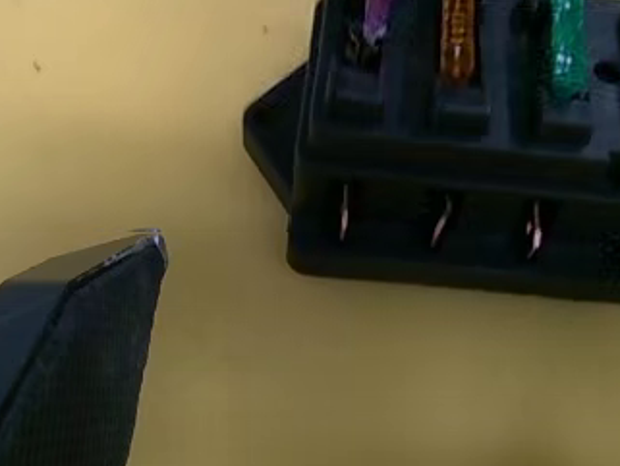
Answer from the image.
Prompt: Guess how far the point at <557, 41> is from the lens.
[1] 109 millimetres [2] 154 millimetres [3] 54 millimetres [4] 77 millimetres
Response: 1

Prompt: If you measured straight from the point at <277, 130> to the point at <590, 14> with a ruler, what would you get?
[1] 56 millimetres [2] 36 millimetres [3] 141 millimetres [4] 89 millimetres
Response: 1

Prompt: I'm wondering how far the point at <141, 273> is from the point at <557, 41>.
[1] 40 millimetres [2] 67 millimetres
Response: 2

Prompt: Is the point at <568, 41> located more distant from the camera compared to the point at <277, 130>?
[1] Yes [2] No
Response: 2

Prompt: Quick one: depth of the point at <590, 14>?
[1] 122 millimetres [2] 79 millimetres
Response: 1

